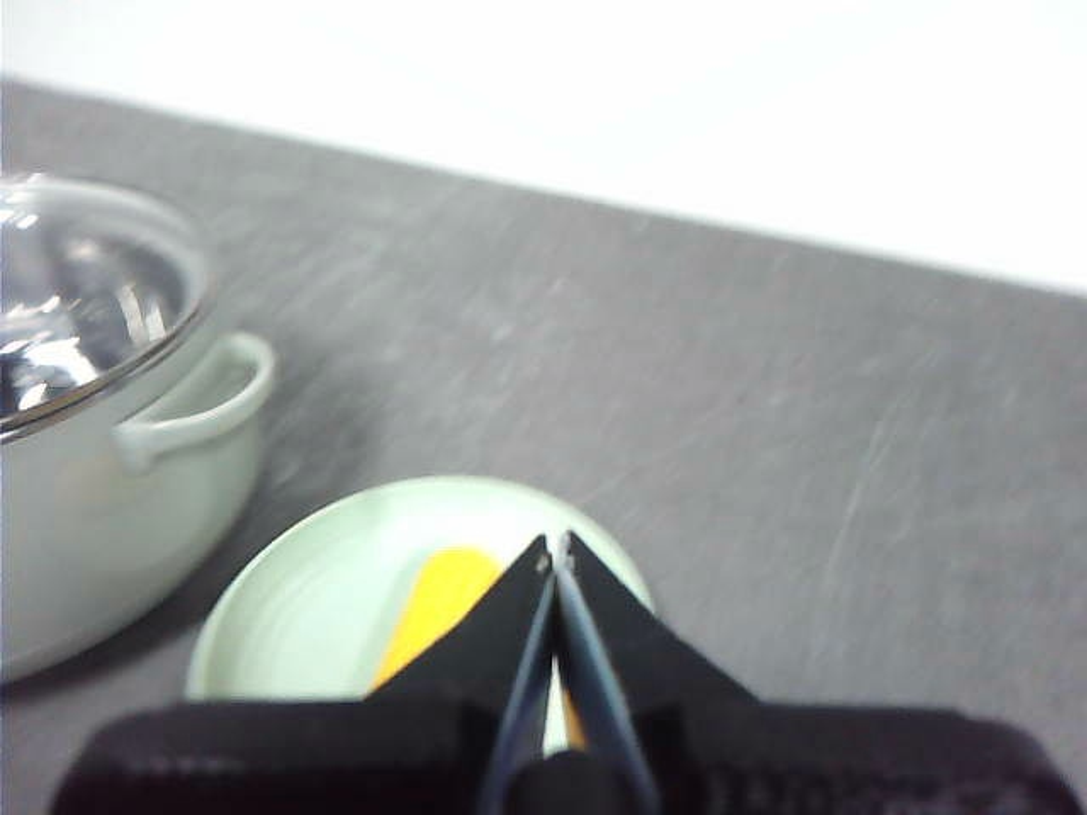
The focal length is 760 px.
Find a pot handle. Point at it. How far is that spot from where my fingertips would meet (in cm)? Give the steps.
Where the fingertips would meet: pixel (556, 552), depth ~ 13.4 cm
Pot handle: pixel (145, 437), depth ~ 29.9 cm
Ahead = object depth - fingertip depth = 29.9 - 13.4 = 16.5 cm
Right of the fingertips ~ -16.0 cm
Down from the fingertips ~ -1.3 cm
Straight-line distance = sqrt(ahead**2 + right**2 + down**2) = sqrt(16.5**2 + (-16.0)**2 + (-1.3)**2) = 23.0 cm
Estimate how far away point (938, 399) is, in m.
0.558
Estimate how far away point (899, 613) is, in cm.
40.4
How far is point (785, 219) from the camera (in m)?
0.749
